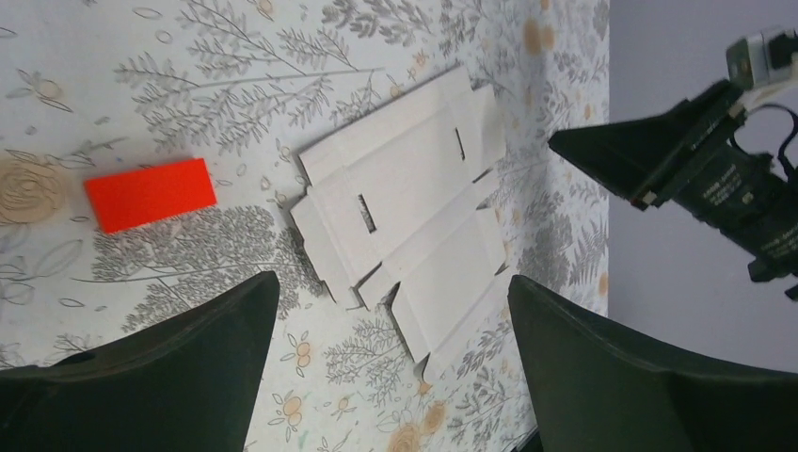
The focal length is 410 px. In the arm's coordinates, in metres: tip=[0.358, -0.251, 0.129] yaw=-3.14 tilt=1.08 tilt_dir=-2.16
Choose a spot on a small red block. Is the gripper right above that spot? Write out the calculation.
Small red block: pixel (139, 197)
Spot straight below the gripper: (246, 255)
Gap right in the picture ≈ -0.056 m
Gap up in the picture ≈ 0.031 m
Picture right, in the arm's axes = (cos(yaw), sin(yaw)) = (cos(-3.14), sin(-3.14)) = (-1.000, -0.002)
Picture up, in the arm's axes = (-sin(yaw), cos(yaw)) = (0.002, -1.000)
Move = gap right × picture right + gap up × picture up = -0.056 × (-1.000, -0.002) + 0.031 × (0.002, -1.000) = (0.056, -0.031) m
New position = tip + move = (0.358, -0.251) + (0.056, -0.031) = (0.414, -0.282) m
Length of the move = √(0.056² + (-0.031)²) = 0.064 m
Lined up (within 0.02 m)? 0.064 ≥ 0.02, so no
